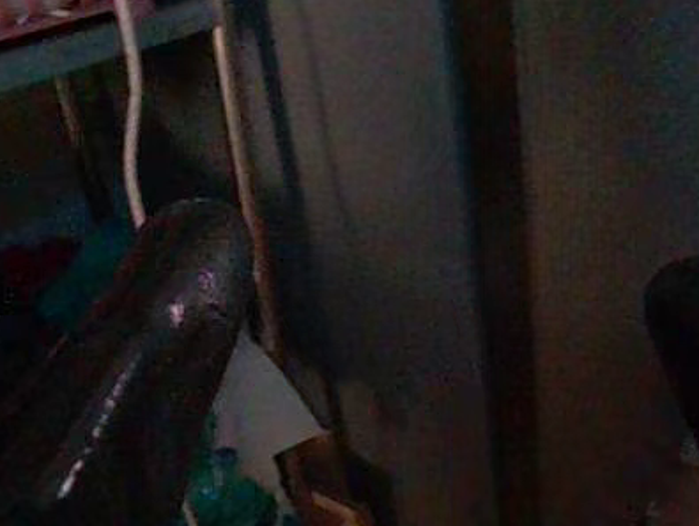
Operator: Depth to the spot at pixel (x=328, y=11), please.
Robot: 564 mm
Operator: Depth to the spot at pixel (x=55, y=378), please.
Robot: 66 mm
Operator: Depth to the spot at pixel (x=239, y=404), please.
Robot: 681 mm
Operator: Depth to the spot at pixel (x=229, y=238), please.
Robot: 97 mm
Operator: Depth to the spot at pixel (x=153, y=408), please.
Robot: 71 mm
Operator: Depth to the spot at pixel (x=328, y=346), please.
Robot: 801 mm
